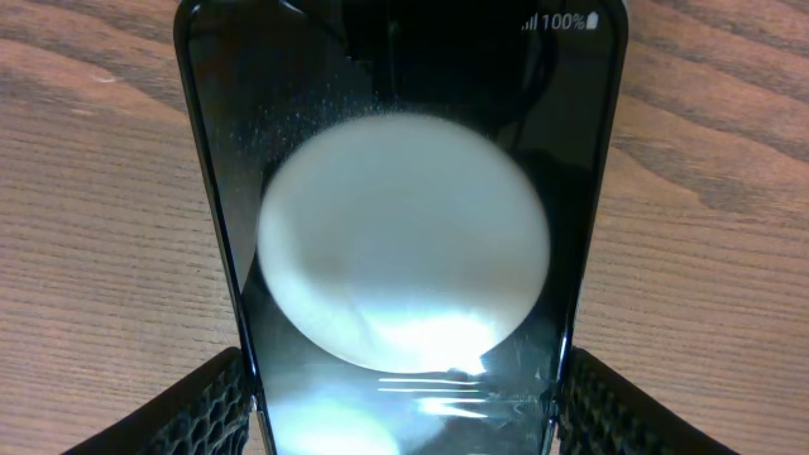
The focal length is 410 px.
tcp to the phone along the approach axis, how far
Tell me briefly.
8 millimeters in the pointing direction.
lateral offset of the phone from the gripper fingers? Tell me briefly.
Best guess: 18 millimeters left.
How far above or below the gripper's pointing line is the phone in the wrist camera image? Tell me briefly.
It's 66 millimeters up.
